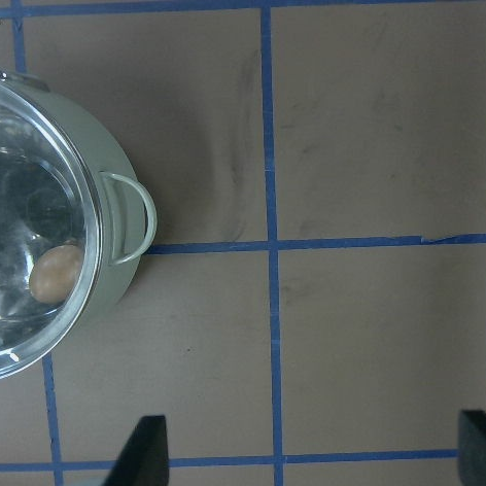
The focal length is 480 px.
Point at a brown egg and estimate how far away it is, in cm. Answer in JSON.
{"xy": [55, 275], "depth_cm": 42.1}
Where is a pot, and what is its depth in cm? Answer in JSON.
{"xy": [49, 215], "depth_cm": 44.8}
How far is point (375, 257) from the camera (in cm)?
49.5
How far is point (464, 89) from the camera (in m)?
0.472
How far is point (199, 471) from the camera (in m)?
0.526
